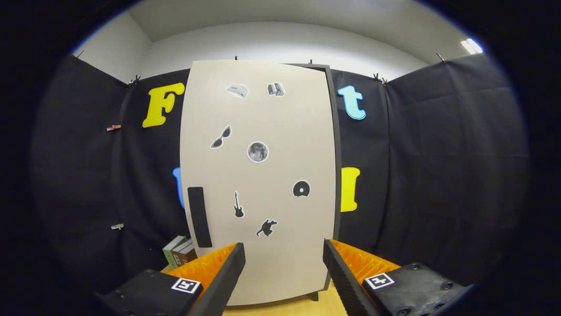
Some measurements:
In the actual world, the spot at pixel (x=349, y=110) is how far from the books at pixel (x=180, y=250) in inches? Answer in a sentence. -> The straight-line distance between the spot at pixel (x=349, y=110) and the books at pixel (x=180, y=250) is 53.4 inches.
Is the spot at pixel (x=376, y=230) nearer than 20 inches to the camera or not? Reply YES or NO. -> NO
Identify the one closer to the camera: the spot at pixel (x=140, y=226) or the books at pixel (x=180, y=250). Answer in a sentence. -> The nearer to the camera, of the spot at pixel (x=140, y=226) and the books at pixel (x=180, y=250), is the books at pixel (x=180, y=250).
